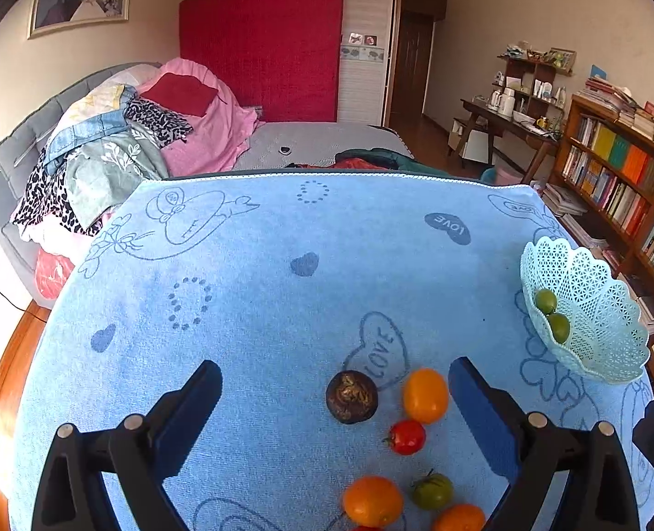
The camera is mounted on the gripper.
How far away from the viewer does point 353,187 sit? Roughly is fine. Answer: 45 cm
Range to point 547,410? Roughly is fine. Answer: 18 cm
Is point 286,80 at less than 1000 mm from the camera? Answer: Nope
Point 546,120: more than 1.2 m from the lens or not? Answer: Yep
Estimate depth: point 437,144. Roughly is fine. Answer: 315 cm
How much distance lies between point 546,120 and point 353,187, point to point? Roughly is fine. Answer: 221 cm
